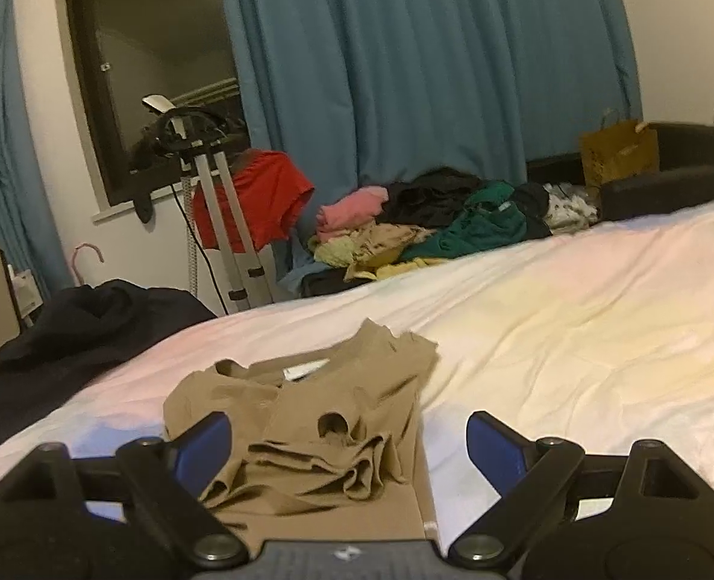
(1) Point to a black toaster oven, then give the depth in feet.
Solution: I can't tell, because I don't see any black toaster oven.
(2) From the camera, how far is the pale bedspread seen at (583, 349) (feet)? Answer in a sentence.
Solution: The pale bedspread seen at (583, 349) sits about 1.4 ft away.
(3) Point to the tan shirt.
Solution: (317, 438)
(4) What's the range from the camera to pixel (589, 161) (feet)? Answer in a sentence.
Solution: It's 4.6 ft away.
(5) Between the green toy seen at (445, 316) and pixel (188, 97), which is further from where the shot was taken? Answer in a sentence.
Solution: I don't see a green toy.
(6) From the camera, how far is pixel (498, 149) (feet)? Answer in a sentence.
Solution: It's 5.2 ft away.
